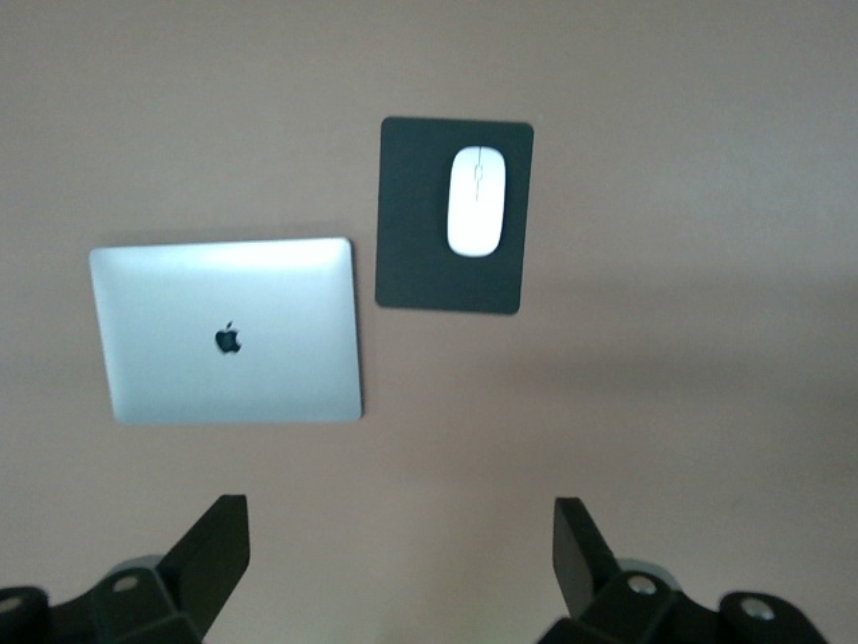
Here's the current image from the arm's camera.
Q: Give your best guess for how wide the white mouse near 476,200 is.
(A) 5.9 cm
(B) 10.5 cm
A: (A)
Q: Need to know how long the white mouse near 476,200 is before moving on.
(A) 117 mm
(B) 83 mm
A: (A)
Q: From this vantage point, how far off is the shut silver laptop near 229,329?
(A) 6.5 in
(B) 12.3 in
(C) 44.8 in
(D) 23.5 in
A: (D)
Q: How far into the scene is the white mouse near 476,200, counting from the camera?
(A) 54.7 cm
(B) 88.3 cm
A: (A)
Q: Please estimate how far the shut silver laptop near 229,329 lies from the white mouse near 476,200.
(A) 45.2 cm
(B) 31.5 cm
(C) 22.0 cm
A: (B)
